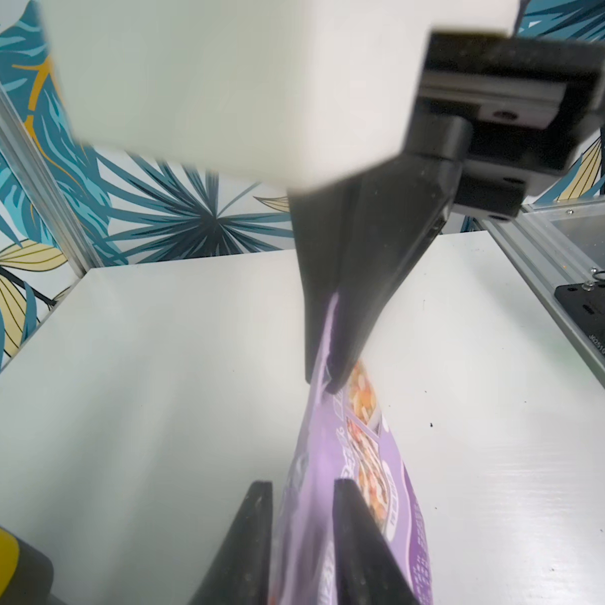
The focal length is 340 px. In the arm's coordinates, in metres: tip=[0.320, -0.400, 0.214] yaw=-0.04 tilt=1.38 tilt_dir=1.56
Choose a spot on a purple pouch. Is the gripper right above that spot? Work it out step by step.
Purple pouch: pixel (323, 463)
Going straight down, the gripper lands at: (301, 493)
Offset right in the image ~ 0.006 m
Offset up in the image ~ 0.010 m
Image right, in the arm's axes = (cos(yaw), sin(yaw)) = (cos(-0.04), sin(-0.04)) = (0.999, -0.040)
Image up, in the arm's axes = (-sin(yaw), cos(yaw)) = (0.040, 0.999)
Move = offset right * image right + offset up * image up = 0.006 * (0.999, -0.040) + 0.010 * (0.040, 0.999) = (0.006, 0.010) m
Target = tip + move = (0.320, -0.400) + (0.006, 0.010) = (0.326, -0.390) m
Length of the move = sqrt(0.006**2 + 0.010**2) = 0.012 m
Lined up (within 0.02 m)? 0.012 < 0.02, so yes
